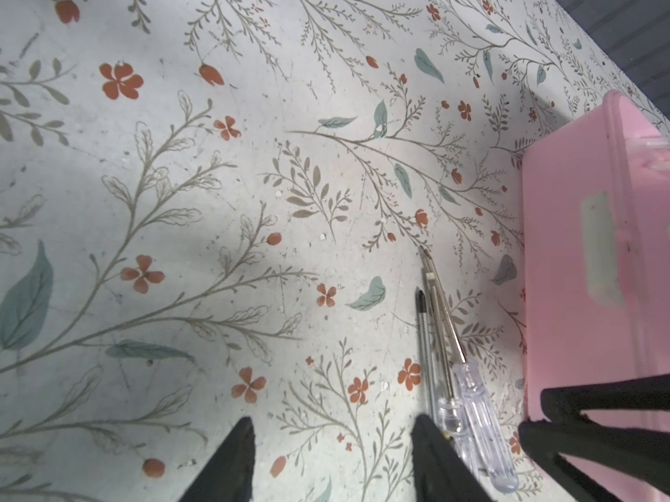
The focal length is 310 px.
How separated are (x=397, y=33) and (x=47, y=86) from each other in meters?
0.21

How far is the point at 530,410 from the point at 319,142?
22.8 cm

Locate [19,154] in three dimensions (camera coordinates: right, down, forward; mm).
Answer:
(-116, -33, 113)

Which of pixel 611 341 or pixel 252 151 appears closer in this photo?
pixel 252 151

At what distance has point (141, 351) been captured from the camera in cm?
11.9

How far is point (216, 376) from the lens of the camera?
0.13 meters

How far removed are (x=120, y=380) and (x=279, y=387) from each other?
0.208ft

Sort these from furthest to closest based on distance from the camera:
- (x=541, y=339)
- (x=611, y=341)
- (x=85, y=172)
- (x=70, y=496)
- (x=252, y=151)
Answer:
(x=541, y=339), (x=611, y=341), (x=252, y=151), (x=85, y=172), (x=70, y=496)

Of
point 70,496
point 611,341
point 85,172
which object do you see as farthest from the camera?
point 611,341

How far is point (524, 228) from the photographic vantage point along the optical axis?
257 millimetres

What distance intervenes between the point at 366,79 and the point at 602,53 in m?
0.46

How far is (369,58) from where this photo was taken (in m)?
0.21

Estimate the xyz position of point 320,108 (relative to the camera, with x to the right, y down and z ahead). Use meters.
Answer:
(-0.009, -0.079, 0.184)

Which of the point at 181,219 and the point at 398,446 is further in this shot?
the point at 398,446

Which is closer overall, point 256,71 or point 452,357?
point 256,71

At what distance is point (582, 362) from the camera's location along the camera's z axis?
0.20 meters

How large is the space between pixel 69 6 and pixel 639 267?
315 mm

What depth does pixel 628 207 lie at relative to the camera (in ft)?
0.64

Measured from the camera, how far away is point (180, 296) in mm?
129

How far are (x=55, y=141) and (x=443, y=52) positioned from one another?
26.5 cm

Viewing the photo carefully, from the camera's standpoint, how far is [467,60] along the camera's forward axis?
27.1 cm

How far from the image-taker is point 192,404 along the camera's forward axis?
123 millimetres

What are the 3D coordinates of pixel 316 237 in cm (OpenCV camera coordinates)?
(-1.0, -0.7, 16.6)
